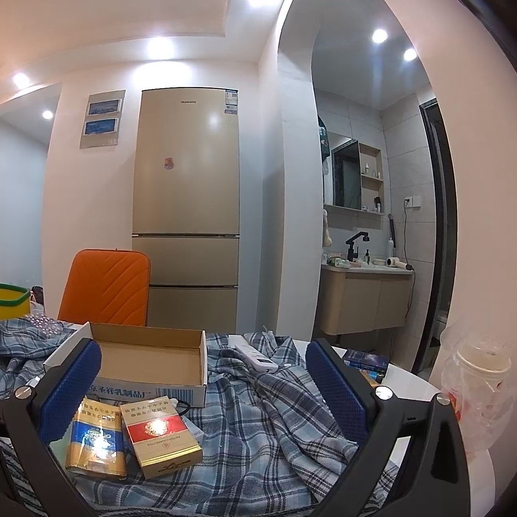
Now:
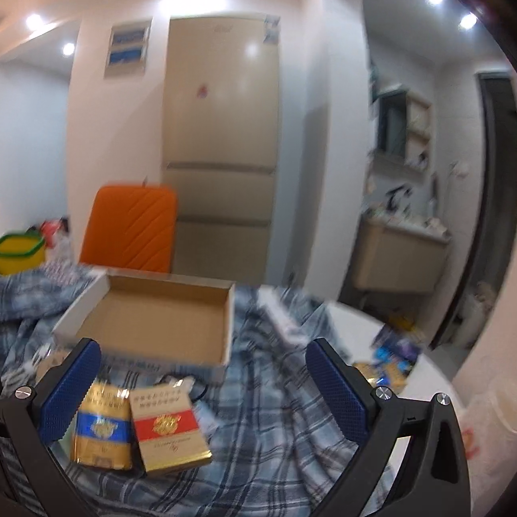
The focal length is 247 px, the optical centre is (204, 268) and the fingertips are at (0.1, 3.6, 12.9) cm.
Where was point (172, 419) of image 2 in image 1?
[162, 423]
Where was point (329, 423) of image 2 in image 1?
[309, 423]
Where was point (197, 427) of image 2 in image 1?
[186, 428]
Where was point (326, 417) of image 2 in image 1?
[304, 419]
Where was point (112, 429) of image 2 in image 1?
[106, 439]
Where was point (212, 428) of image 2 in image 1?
[199, 435]
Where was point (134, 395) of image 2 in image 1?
[125, 408]
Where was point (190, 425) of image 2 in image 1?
[179, 427]
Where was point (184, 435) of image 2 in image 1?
[174, 434]
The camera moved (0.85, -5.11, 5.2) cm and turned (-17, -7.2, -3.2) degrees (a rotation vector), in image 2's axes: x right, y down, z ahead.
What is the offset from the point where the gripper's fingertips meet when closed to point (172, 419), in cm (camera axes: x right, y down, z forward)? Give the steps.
Same point in image 1: (162, 423)
Lens distortion: noticeable, but triangulation still works here
Corrected for the turn = (162, 423) rotated by (17, 7.2, 3.2) degrees = (191, 332)
Disparity in y = 332 - 419 = -87 px
Pixels from centre = 332 - 268 = 64 px
Depth = (focal length * move down - pixels from centre * move ahead) / disparity = (247 * (-5.11) - 64 * 5.2) / (-87) = (-1262.17 - 332.8) / (-87) = -1594.97 / (-87) = 18.3 cm
Right of the camera ≈ -2.7 cm
Down from the camera ≈ 13.1 cm
From the fingertips = (right, down, depth) - fingertips = (-2.7, 13.1, 18.3) - (0.1, 3.6, 12.9) = (-2.8, 9.5, 5.4) cm
Between the fingers? no
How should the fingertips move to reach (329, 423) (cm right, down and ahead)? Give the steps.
Same point in image 1: (309, 423)
Lens distortion: too large to triangulate
Depth ≈ 20.0 cm
Right of the camera ≈ 13.5 cm
Down from the camera ≈ 16.7 cm
From the fingertips = (right, down, depth) - fingertips = (13.5, 16.7, 20.0) - (0.1, 3.6, 12.9) = (13.4, 13.1, 7.1) cm
Between the fingers? no
